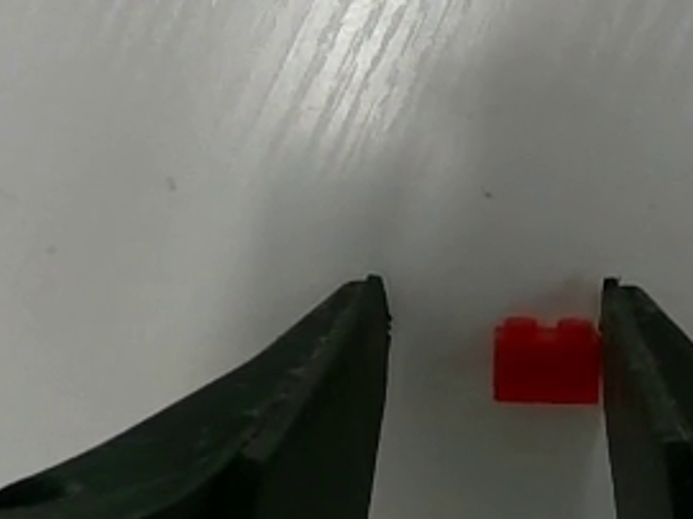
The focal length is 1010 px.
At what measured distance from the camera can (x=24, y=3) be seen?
0.15m

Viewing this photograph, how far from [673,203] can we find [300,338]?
0.199ft

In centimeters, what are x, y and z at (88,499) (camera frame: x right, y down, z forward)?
(-1.8, 1.7, 7.8)

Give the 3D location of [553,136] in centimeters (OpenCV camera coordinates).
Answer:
(3.1, -1.8, 14.5)

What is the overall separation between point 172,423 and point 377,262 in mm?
59

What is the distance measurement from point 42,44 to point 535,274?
0.08 metres

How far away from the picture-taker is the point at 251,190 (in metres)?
0.15

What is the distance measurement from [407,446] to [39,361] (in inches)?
2.22

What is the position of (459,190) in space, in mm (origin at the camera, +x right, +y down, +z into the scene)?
(17, -10, 149)

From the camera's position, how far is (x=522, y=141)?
5.76 inches

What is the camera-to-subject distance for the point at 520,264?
150mm

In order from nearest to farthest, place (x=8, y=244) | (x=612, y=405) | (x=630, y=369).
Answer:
(x=630, y=369)
(x=612, y=405)
(x=8, y=244)

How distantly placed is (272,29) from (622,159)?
0.06 metres

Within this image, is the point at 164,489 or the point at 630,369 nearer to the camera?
the point at 164,489

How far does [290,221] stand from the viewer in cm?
15.3

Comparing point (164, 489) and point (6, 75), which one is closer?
point (164, 489)

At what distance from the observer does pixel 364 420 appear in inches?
5.57

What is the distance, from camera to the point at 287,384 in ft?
0.35

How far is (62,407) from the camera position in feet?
0.53

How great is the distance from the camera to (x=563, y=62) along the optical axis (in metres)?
0.14

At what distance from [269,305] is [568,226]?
46 millimetres

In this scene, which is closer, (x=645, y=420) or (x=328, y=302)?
(x=645, y=420)

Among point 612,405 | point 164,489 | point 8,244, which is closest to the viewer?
point 164,489
